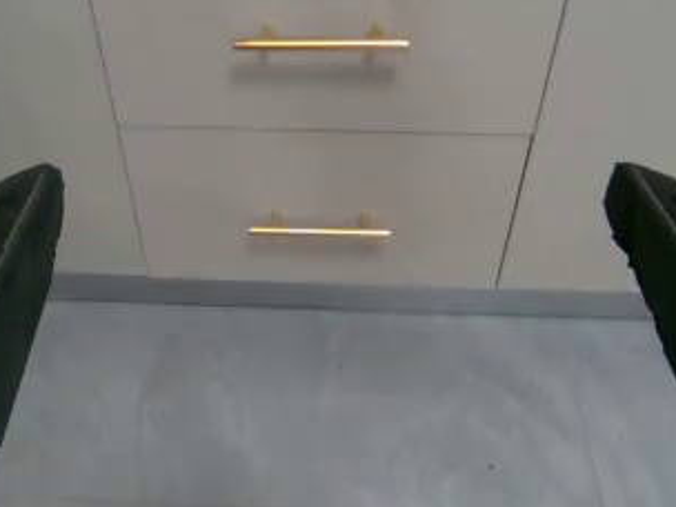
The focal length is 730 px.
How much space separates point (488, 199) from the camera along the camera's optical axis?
30.29 inches

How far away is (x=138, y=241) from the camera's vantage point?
828 mm

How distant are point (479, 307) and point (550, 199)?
8.37 inches

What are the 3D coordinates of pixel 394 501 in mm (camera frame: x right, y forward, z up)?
(57, 793, -262)

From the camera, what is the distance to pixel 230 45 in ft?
2.076

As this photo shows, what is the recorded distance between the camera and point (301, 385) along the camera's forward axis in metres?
0.875

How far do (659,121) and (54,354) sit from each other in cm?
74.5

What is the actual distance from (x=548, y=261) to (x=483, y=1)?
0.344 metres

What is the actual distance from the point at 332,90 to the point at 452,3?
0.134 meters

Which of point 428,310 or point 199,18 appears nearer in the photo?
point 199,18

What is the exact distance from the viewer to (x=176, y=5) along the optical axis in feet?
1.978

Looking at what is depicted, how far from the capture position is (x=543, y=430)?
2.754ft

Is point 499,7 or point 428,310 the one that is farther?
point 428,310

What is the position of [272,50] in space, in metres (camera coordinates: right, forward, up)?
(-0.058, 0.611, 0.176)

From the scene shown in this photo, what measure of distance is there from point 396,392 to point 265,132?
0.353 metres

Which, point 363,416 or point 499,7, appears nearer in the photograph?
point 499,7

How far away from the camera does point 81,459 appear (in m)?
0.823

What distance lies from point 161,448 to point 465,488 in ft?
1.113

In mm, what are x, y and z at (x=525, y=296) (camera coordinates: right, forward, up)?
(232, 931, -53)

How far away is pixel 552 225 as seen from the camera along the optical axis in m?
0.798

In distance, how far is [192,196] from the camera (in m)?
0.771
